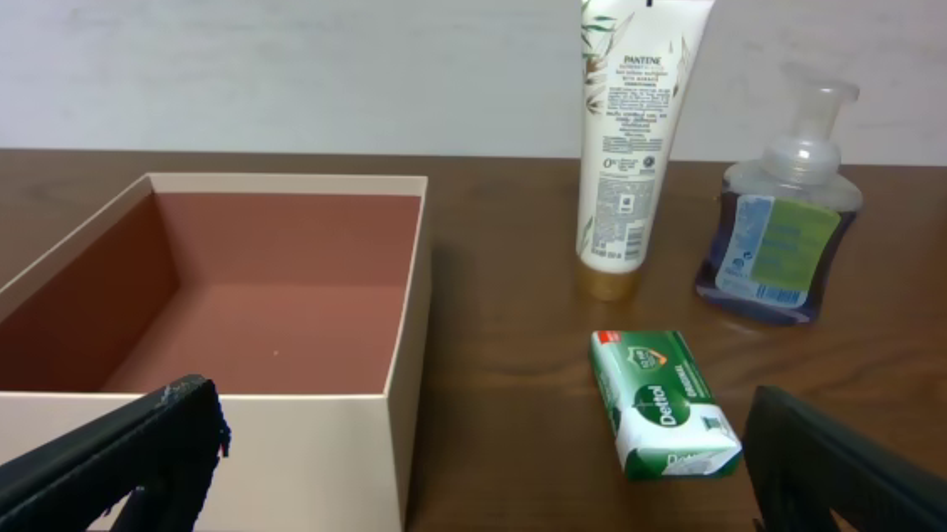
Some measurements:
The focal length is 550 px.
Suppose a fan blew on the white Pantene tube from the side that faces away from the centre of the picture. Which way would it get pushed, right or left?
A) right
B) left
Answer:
B
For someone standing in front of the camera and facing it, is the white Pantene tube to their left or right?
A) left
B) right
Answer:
A
